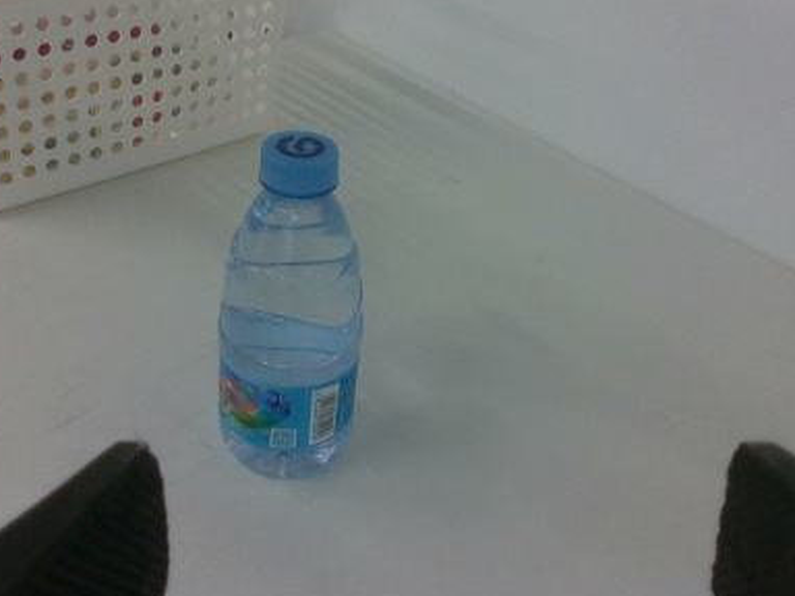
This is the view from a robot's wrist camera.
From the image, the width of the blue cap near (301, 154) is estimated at 30 mm.
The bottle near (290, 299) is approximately 58 mm in width.
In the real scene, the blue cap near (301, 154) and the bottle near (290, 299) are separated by 59 mm, point to point.
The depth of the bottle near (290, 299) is 380 mm.
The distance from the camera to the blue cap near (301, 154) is 365 mm.
